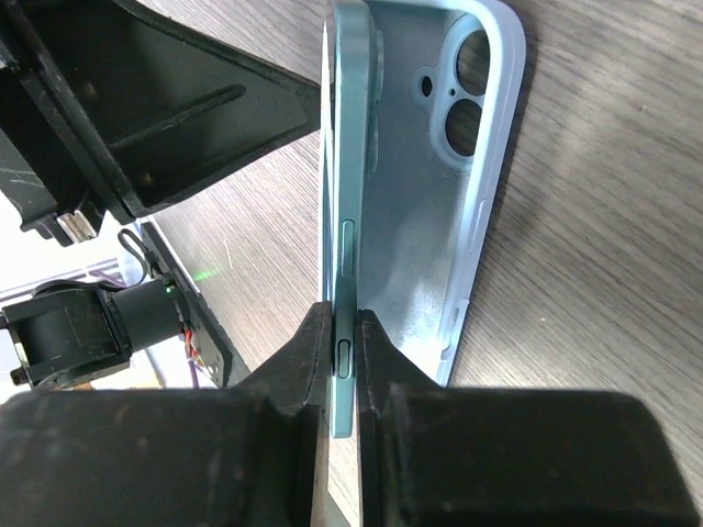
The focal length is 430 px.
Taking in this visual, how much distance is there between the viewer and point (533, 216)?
4.76 inches

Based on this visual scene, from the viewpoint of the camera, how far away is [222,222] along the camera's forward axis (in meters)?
0.308

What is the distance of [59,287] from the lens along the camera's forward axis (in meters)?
0.379

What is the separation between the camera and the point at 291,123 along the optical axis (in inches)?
6.23

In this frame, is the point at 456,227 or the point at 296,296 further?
the point at 296,296

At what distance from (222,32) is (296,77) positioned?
10.1 centimetres

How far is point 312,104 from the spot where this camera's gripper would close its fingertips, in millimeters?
78

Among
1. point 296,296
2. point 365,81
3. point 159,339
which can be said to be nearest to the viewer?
point 365,81

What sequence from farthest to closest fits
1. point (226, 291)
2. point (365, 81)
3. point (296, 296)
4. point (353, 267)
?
1. point (226, 291)
2. point (296, 296)
3. point (353, 267)
4. point (365, 81)

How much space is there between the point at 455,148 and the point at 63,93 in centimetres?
11.0

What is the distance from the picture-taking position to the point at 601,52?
0.312ft

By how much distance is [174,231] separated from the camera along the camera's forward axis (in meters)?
0.415

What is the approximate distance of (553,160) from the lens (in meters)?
0.112

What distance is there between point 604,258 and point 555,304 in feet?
0.069

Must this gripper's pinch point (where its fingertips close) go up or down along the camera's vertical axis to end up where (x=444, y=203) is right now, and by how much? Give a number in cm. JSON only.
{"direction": "up", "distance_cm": 3.7}

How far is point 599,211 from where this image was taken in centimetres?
10.7

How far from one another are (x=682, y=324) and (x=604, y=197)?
3.5 centimetres

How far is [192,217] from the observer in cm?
35.8

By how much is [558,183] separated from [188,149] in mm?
116

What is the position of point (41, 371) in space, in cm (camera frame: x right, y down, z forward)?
(-24.7, 8.6, 33.7)

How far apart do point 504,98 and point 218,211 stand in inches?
9.47

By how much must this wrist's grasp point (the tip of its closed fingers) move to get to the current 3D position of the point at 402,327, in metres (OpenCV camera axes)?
(0.023, 0.008, 0.023)

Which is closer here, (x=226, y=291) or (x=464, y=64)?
(x=464, y=64)

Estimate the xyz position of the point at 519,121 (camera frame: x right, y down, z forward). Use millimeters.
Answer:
(45, -38, 115)

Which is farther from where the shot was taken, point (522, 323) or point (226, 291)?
point (226, 291)

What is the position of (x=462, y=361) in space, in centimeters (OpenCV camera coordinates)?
(4.1, 3.7, 16.2)

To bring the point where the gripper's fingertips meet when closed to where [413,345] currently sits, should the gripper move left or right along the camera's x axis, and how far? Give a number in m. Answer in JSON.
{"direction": "right", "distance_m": 0.027}
